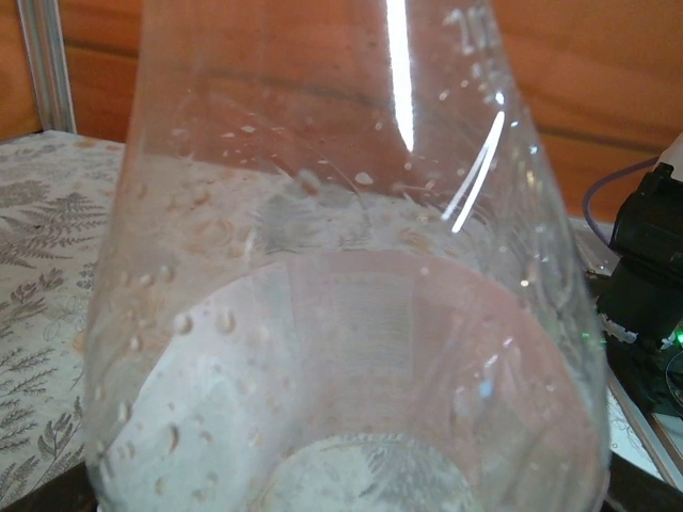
Question: Depth to point (654, 394), please.
Answer: About 0.315 m from the camera.

Question: Depth to point (49, 213), please.
Answer: About 0.415 m from the camera.

Question: Depth to point (664, 253), please.
Answer: About 0.319 m from the camera.

Question: Depth to point (662, 427), please.
Answer: About 0.297 m from the camera.

Question: Depth to point (21, 248), please.
Answer: About 0.358 m from the camera.

Question: Depth to point (9, 154), please.
Answer: About 0.525 m from the camera.

